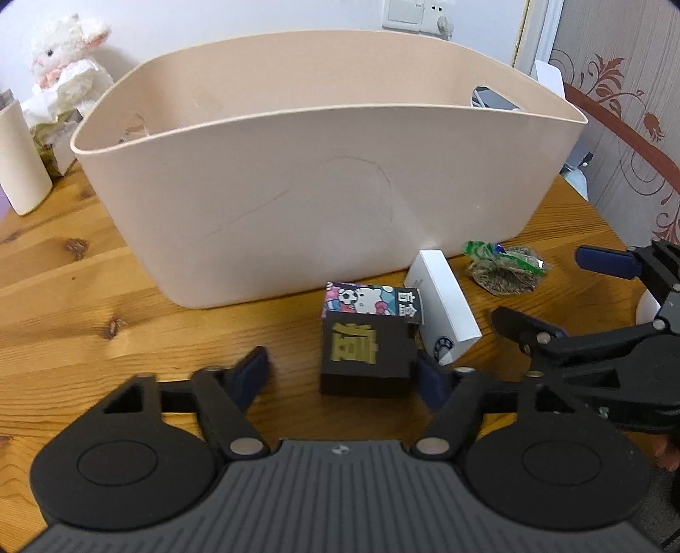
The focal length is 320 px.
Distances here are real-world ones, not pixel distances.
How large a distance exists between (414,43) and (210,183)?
0.916 feet

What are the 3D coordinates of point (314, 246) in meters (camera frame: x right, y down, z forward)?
(-0.014, -0.015, 0.155)

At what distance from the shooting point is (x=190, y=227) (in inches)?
4.76

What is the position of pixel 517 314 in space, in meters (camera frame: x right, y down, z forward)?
(0.097, 0.020, 0.157)

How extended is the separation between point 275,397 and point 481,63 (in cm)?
32.5

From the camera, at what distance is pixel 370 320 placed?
157 mm

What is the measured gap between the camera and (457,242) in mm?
197

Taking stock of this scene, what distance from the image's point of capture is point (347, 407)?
155 mm

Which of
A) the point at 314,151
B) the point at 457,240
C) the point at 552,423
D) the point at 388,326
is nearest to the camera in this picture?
the point at 552,423

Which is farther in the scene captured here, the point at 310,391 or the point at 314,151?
the point at 310,391

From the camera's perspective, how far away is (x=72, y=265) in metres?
0.198

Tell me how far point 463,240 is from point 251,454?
0.595 ft

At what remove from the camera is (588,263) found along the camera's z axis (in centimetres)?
18.6

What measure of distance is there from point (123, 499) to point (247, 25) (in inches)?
25.12

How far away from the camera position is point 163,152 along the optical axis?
0.088 metres

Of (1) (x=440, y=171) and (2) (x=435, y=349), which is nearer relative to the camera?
(1) (x=440, y=171)

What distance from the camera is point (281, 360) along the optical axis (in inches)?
6.62

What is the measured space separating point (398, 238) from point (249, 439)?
0.132 metres

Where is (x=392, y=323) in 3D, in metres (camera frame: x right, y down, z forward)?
(0.025, 0.023, 0.156)

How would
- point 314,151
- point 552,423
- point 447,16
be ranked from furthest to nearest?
point 447,16, point 314,151, point 552,423

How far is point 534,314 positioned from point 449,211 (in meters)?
0.107

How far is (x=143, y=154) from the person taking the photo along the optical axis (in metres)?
0.085
